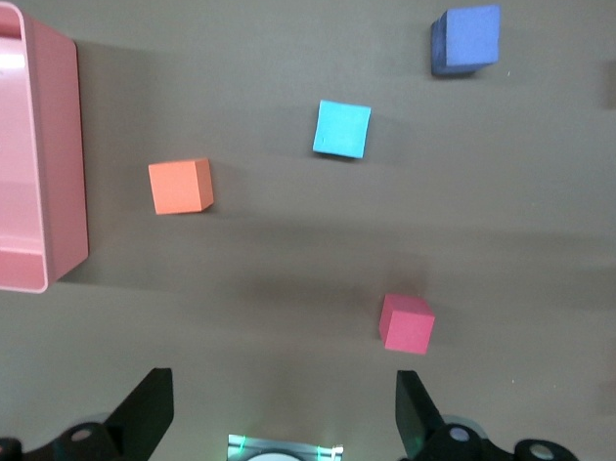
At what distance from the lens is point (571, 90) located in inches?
19.26

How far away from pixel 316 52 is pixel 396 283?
33.9 cm

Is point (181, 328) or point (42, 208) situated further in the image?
point (181, 328)

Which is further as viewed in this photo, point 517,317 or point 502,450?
point 517,317

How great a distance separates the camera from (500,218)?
53.2cm

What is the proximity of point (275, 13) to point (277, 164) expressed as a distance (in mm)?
189

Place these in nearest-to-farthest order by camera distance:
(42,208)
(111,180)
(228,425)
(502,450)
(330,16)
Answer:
1. (502,450)
2. (42,208)
3. (330,16)
4. (111,180)
5. (228,425)

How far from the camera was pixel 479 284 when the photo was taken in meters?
0.56

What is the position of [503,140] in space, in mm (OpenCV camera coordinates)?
(262, -122, 507)

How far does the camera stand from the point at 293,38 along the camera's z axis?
0.48 m

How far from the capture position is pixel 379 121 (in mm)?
505

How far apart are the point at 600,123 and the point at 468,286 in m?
0.28

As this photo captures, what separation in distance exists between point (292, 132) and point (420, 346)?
1.122 feet

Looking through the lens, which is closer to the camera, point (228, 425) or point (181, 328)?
point (181, 328)

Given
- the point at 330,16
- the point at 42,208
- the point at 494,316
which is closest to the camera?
the point at 42,208

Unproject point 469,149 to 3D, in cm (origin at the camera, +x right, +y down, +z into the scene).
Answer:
(21.9, -10.9, 51.1)

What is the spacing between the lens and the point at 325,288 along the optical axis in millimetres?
565

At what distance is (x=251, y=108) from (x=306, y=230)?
7.17 inches

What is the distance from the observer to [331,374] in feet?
1.97

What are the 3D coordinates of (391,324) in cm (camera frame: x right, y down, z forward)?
(11.4, 12.8, 51.2)

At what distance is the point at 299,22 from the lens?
479mm

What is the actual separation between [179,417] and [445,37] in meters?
0.68

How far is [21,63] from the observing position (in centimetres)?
49.9
